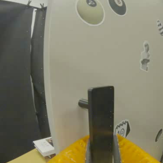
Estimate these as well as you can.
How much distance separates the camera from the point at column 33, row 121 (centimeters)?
130.1 centimeters
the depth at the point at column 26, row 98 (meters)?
1.272 meters
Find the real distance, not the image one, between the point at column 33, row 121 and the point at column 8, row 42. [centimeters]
87.3 centimeters
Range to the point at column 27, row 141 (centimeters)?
122.8 centimeters
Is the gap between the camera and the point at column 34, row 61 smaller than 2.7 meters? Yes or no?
yes
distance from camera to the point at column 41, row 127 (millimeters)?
1348 millimeters
